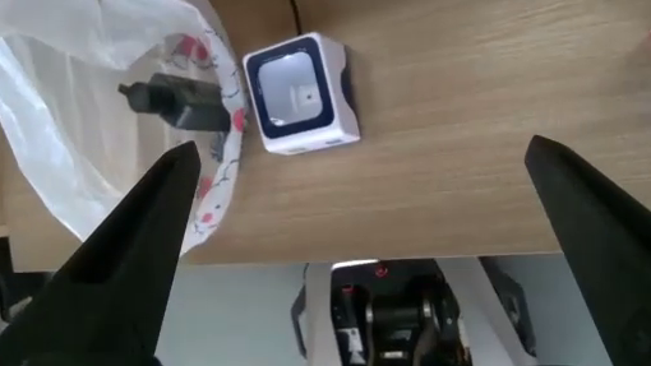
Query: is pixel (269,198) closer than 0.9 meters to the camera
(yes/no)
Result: Yes.
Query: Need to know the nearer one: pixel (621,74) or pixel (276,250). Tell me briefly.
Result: Pixel (621,74), by the look of it.
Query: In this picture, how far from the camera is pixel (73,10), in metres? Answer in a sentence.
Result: The depth is 0.434 meters.
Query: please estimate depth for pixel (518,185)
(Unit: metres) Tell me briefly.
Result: Looks like 0.392 meters.
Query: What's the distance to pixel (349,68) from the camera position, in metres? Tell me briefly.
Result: 0.451 meters from the camera.
